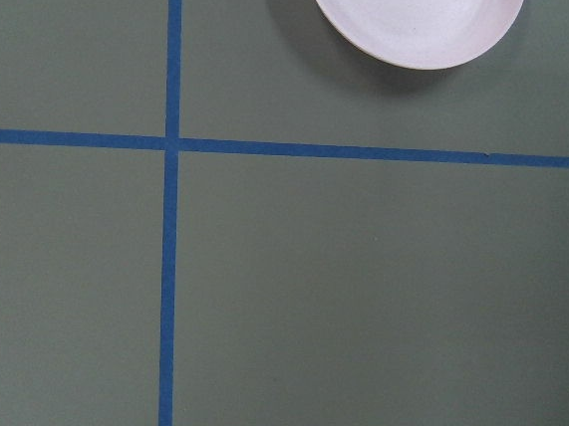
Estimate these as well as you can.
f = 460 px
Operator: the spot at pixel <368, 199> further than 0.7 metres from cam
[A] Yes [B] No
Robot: [B] No
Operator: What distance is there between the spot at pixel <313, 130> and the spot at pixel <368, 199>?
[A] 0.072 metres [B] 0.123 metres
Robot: [A] 0.072 metres
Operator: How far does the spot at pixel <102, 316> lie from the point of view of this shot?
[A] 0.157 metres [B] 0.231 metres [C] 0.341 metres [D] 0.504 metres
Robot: [C] 0.341 metres
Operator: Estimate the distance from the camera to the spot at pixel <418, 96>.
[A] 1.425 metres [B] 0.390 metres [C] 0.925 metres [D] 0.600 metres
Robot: [B] 0.390 metres
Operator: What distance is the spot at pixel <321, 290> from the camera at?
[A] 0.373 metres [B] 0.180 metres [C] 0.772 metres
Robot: [A] 0.373 metres
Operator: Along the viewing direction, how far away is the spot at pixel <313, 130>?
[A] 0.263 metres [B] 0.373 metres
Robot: [B] 0.373 metres
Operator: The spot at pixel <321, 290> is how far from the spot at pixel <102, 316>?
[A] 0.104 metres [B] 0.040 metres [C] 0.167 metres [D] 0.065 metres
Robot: [C] 0.167 metres
